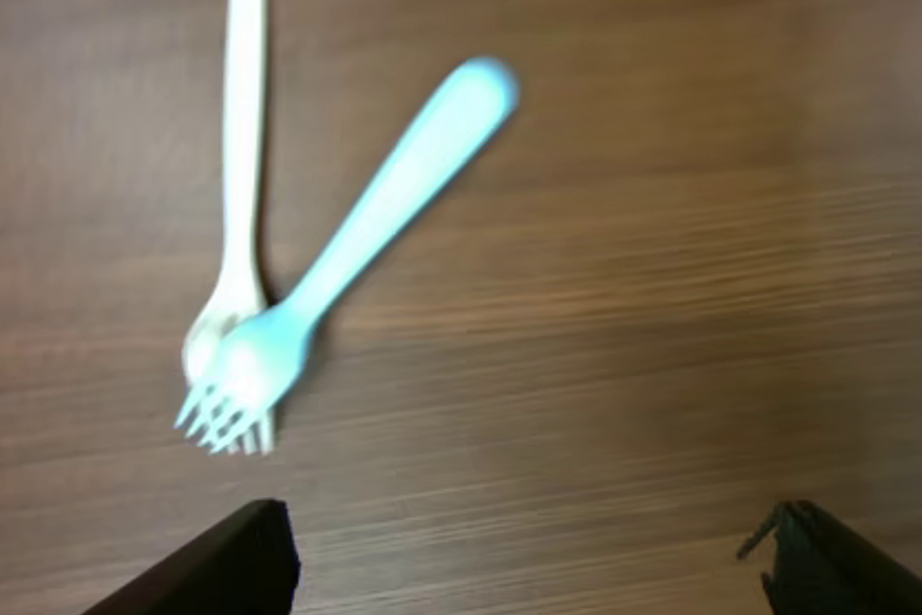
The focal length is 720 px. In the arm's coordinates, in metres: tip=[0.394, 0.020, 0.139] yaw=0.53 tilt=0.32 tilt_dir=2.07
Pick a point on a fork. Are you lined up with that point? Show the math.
Fork: pixel (259, 359)
Going straight down, the gripper lands at: (532, 318)
Error right in the image ≈ -0.087 m
Error up in the image ≈ -0.010 m
Image right, in the arm's axes = (cos(yaw), sin(yaw)) = (cos(0.53), sin(0.53)) = (0.863, 0.506)
Image up, in the arm's axes = (-sin(yaw), cos(yaw)) = (-0.506, 0.863)
Move = error right * image right + error up * image up = -0.087 * (0.863, 0.506) + (-0.010) * (-0.506, 0.863) = (-0.070, -0.053) m
Target = tip + move = (0.394, 0.020) + (-0.070, -0.053) = (0.324, -0.033) m
Distance to move = sqrt((-0.070)^2 + (-0.053)^2) = 0.088 m
Lined up (within 0.02 m)? 0.088 >= 0.02, so no
